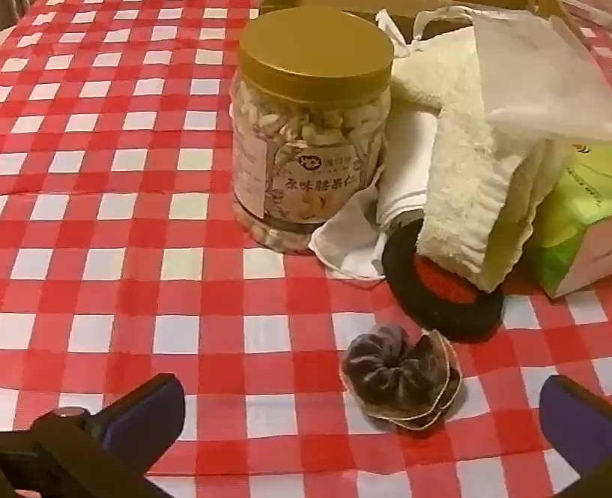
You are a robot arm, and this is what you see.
### Is the spot at pixel (143, 187) set back farther from the camera than the spot at pixel (244, 363)?
A: No B: Yes
B

### What's the camera depth reading for the spot at pixel (503, 95)?
A: 5.6 inches B: 11.1 inches C: 21.7 inches
B

### Give me the range from the camera to the spot at pixel (177, 474).
A: 6.1 inches B: 31.5 inches C: 18.3 inches D: 10.6 inches
D

### Depth check: is the spot at pixel (42, 225) in front of the spot at pixel (55, 331) from the camera's point of view?
A: Yes B: No
B

### What's the range from the camera to the spot at pixel (44, 267)?
A: 22.6 inches B: 13.9 inches
B

